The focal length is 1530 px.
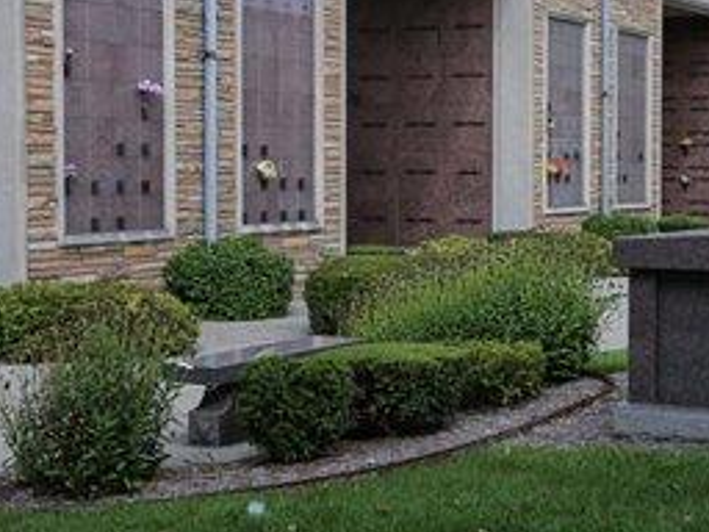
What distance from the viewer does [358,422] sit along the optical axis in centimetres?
881

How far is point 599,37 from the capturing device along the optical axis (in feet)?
83.4

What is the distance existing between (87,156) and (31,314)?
3.01 metres

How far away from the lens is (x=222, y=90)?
16.9 metres

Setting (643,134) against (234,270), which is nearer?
(234,270)

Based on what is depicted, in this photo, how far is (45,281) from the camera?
14.3 meters

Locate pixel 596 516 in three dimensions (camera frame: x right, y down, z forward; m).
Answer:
(1.05, 1.09, 6.58)

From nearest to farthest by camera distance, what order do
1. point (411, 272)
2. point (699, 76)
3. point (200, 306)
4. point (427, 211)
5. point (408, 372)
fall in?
point (408, 372) < point (411, 272) < point (200, 306) < point (427, 211) < point (699, 76)

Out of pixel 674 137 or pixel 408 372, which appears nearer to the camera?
pixel 408 372

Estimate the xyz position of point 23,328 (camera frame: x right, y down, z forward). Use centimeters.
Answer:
(-263, 50, 1256)

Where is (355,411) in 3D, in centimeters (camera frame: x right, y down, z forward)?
(1, 83, 875)

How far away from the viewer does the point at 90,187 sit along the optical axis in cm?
1529

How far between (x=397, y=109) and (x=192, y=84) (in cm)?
839

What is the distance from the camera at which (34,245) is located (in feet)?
47.7

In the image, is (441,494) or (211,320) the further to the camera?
(211,320)

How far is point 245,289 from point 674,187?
18.1 metres

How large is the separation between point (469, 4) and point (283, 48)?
6482 mm

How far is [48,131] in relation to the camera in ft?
48.0

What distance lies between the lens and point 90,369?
7.67m

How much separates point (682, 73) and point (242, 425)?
25.4 meters

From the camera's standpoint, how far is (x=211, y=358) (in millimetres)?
8931

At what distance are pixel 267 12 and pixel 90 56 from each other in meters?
3.09

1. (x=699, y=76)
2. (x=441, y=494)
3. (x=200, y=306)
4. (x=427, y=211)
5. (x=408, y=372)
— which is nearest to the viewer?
(x=441, y=494)
